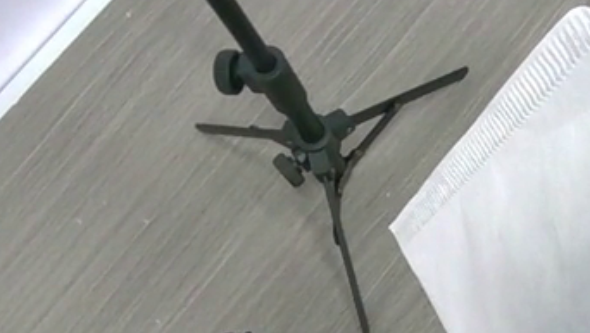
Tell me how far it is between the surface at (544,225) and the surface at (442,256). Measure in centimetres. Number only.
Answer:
3.3
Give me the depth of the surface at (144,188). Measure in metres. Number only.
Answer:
0.543
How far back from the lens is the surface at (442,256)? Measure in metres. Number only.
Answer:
0.169
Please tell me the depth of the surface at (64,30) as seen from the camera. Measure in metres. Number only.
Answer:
0.607
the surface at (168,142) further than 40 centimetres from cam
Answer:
Yes
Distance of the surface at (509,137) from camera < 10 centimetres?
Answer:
No
